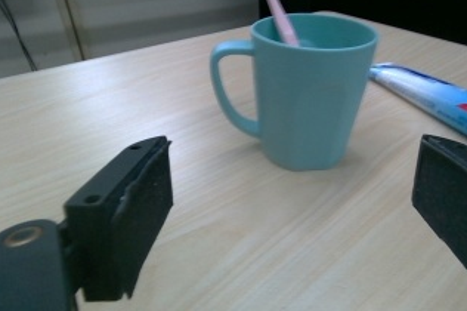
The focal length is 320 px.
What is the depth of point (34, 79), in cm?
37.8
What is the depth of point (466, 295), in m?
0.171
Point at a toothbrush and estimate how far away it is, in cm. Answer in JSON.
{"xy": [285, 36], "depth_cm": 23.0}
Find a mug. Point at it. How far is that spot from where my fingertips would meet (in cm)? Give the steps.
Where the fingertips would meet: pixel (289, 154), depth ≈ 11.4 cm
Mug: pixel (311, 77), depth ≈ 19.7 cm
Forward = object depth - fingertip depth = 19.7 - 11.4 = 8.3 cm
Right of the fingertips ≈ 2.1 cm
Down from the fingertips ≈ -4.2 cm
Total distance = √(forward² + right² + down²) = √(8.3² + 2.1² + (-4.2)²) = 9.5 cm
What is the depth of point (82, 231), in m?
0.063
